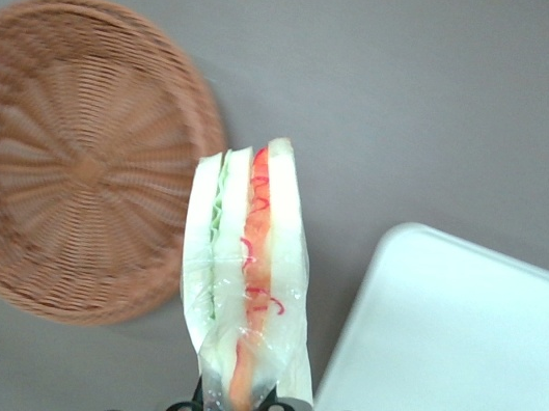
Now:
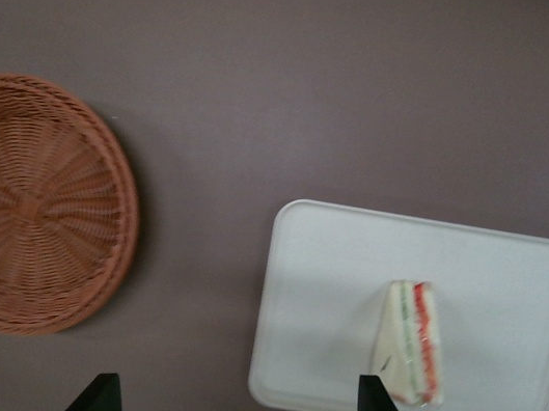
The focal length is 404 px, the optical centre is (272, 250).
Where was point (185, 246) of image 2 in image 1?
hidden
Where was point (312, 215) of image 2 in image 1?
[427, 246]
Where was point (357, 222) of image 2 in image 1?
[480, 266]
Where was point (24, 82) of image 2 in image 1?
[116, 13]
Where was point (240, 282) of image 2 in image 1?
[319, 308]
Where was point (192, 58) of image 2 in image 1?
[323, 24]
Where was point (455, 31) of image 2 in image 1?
out of view
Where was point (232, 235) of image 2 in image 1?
[324, 250]
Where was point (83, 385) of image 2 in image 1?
[108, 385]
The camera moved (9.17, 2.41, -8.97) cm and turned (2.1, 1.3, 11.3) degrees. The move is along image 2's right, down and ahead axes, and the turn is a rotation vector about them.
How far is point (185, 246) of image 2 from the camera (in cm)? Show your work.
Match in image 1: hidden, so can't triangulate
Depth ≈ 49.9 cm
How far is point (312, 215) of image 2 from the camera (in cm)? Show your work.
Match in image 1: (427, 246)
Lens distortion: small
With the camera's turn undone = (427, 246) rotated by (-2.1, -1.3, -11.3) degrees = (414, 232)
Disparity in x = 414 − 312 = 102 px
Pixels from centre = 414 − 272 = 142 px
Depth = (focal length × move right − pixels from centre × move ahead) ÷ disparity = (404 × 9.17 − 142 × (-8.97)) ÷ 102 = (3704.68 − (-1273.74)) ÷ 102 = 4978.42 ÷ 102 = 48.8 cm
